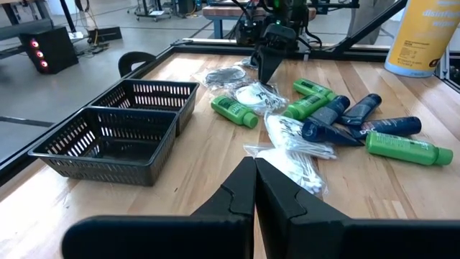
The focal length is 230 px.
**Is it accurate to tell a viewer of this photo that the green tube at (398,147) sits on the left side of the white packet at (292,162)?**
no

**If a laser pointer's dot moved from the green tube to the white packet at (292,162) on a screen displaying this picture, would it travel left or right?**
left

